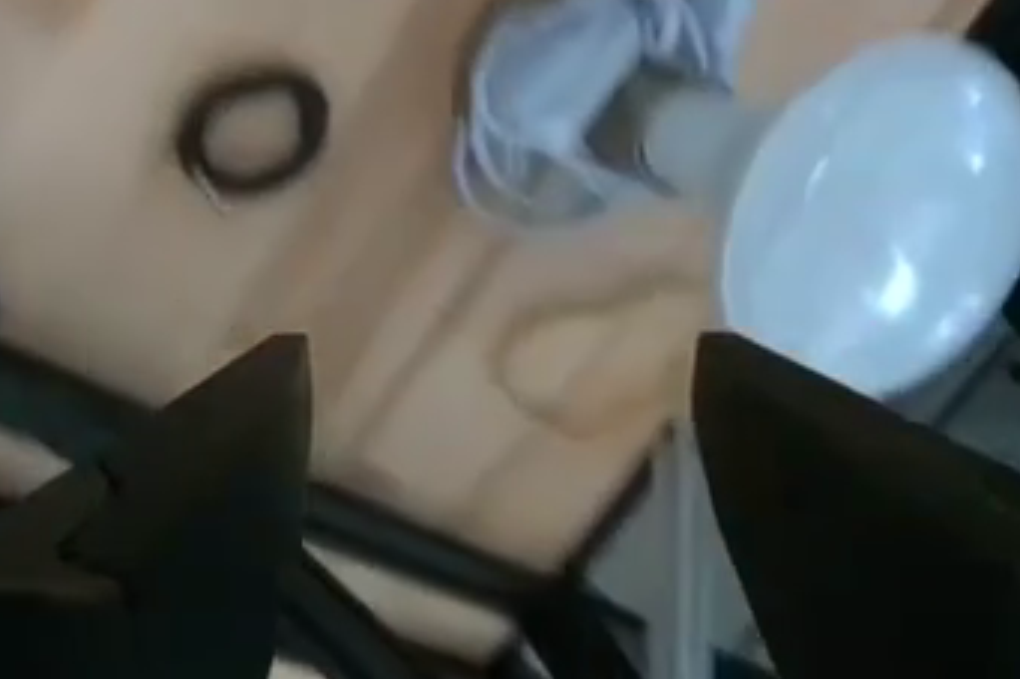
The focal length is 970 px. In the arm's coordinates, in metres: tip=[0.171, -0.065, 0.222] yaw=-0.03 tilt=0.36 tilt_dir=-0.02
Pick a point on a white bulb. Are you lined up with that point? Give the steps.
White bulb: at (871, 210)
Spot straight below the gripper: (202, 32)
Error right in the picture: about 0.128 m
Error up in the picture: about -0.023 m
Picture right, in the arm's axes = (cos(yaw), sin(yaw)) = (cos(-0.03), sin(-0.03)) = (1.000, -0.030)
Picture up, in the arm's axes = (-sin(yaw), cos(yaw)) = (0.030, 1.000)
Move = error right * picture right + error up * picture up = 0.128 * (1.000, -0.030) + (-0.023) * (0.030, 1.000) = (0.127, -0.027) m
New position = tip + move = (0.171, -0.065) + (0.127, -0.027) = (0.298, -0.092) m
Length of the move = sqrt(0.127^2 + (-0.027)^2) = 0.130 m
Lined up (within 0.02 m)? 0.130 >= 0.02, so no
